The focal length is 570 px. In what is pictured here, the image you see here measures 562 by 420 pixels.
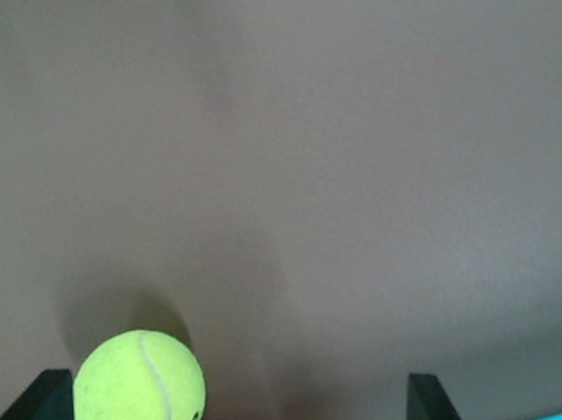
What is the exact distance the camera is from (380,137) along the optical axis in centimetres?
28.5

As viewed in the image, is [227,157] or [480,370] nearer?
[227,157]

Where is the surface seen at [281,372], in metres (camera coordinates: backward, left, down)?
(-0.320, 0.000, 0.090)

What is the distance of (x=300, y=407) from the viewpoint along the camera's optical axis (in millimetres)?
325

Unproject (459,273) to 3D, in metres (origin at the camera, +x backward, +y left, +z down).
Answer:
(-0.303, -0.095, 0.034)

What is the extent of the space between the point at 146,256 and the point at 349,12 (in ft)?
0.534

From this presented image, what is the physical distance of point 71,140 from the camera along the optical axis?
288 millimetres

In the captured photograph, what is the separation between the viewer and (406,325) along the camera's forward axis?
12.26 inches

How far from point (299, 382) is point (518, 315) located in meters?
0.125

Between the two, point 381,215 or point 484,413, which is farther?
point 484,413

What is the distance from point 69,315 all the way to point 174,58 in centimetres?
15.1

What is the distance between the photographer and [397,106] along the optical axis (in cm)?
28.0

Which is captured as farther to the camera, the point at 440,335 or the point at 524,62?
the point at 440,335

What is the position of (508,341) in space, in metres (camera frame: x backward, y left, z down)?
(-0.313, -0.124, 0.072)

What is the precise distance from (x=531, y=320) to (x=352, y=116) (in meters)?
0.149

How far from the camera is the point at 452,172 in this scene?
0.289 m

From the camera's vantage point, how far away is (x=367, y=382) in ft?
1.052

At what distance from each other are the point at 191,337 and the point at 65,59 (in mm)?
160

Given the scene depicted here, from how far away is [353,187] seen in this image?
29.2 cm

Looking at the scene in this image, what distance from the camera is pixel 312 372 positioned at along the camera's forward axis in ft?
1.049
